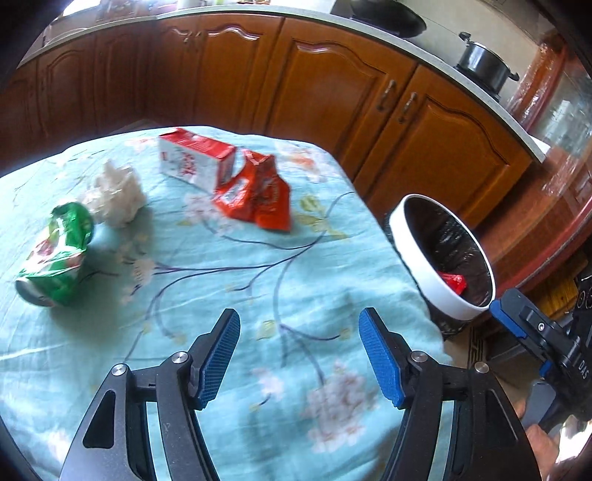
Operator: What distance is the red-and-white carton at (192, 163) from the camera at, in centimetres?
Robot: 19.7
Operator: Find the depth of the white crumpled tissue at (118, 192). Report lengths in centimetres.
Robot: 13.7
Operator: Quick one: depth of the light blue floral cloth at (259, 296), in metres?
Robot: 0.170
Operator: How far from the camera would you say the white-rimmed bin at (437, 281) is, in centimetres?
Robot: 20.8
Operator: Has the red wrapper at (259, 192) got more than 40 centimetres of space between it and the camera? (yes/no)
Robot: No
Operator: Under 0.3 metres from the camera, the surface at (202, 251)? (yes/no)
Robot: Yes
